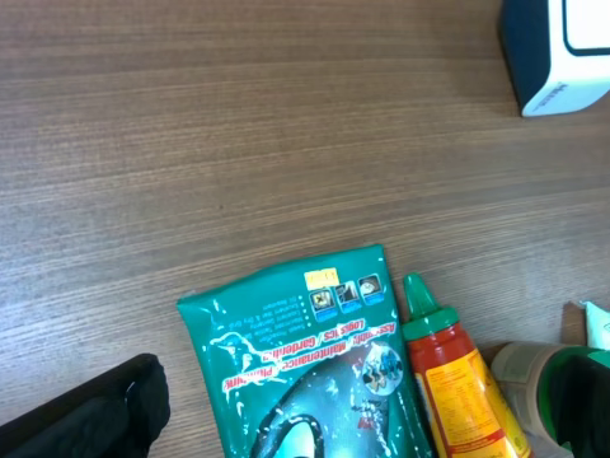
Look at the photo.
Prompt: What is the forward (approach-axis) distance from the jaw tips to the white scanner in centimetres? Reply in plain English.
Response: 28.5 centimeters from the fingertips.

Prompt: How far is the fingertip position from the bottle at pixel column 474, row 425 in centimetres? Reply in plain English.
Response: Around 19.5 centimeters to the bottle at pixel column 474, row 425.

Prompt: Which way is the white scanner, left or right of the gripper jaws? Reply in plain English.
Response: Right for the white scanner.

